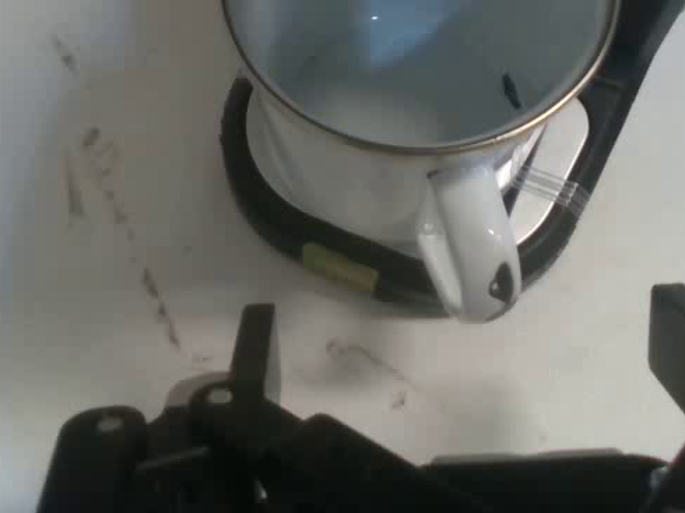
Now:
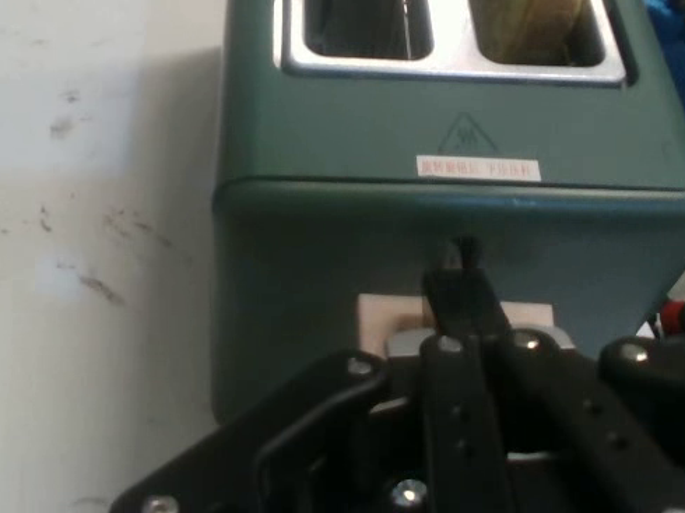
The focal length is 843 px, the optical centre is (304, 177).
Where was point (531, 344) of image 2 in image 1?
on the gripper
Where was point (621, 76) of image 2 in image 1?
out of view
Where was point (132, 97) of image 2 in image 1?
out of view
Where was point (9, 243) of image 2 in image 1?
out of view
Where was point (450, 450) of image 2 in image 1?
on the gripper
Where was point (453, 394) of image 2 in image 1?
on the gripper
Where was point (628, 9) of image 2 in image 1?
out of view
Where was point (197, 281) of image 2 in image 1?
out of view
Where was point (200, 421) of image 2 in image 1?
out of view
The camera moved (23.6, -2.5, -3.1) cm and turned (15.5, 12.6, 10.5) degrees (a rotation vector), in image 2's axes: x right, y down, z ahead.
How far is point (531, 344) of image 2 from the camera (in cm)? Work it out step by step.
Same point in image 1: it moves with the camera, so can't triangulate
Depth by eye: about 13.8 cm
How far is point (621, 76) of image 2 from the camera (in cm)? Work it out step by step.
Same point in image 1: out of view, so can't triangulate
Depth by eye: about 22.9 cm
